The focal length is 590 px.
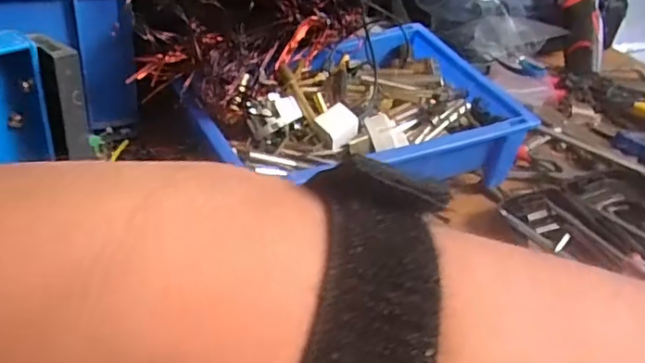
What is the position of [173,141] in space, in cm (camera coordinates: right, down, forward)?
(-16.0, -4.3, 63.5)

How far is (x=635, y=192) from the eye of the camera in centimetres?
61.4

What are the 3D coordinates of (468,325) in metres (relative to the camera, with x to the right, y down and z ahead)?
(0.025, 0.024, 0.100)

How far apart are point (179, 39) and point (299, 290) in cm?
48.9

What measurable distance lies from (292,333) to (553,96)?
760 mm

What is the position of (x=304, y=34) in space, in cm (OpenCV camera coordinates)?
(-1.9, -15.4, 61.8)

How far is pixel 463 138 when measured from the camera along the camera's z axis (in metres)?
0.549

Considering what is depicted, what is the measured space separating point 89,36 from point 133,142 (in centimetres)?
11.9

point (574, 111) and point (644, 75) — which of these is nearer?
point (574, 111)

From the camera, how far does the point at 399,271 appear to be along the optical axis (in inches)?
3.91

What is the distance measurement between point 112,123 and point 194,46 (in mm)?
138

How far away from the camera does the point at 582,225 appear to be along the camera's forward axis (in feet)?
1.861

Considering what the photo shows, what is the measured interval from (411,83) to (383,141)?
12.5 cm

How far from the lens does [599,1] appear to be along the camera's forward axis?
0.859 metres

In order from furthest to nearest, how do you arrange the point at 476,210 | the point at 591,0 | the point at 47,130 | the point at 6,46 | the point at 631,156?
1. the point at 591,0
2. the point at 631,156
3. the point at 476,210
4. the point at 47,130
5. the point at 6,46

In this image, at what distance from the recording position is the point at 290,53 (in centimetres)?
61.6

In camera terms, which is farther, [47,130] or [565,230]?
[565,230]

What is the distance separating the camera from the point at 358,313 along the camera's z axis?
0.307 ft

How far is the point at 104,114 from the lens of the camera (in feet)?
2.001

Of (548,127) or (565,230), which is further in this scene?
(548,127)

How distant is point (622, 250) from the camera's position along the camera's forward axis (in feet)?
1.771

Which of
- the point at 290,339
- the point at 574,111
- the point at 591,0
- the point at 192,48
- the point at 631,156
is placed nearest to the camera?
the point at 290,339

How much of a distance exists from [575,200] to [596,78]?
30.0cm
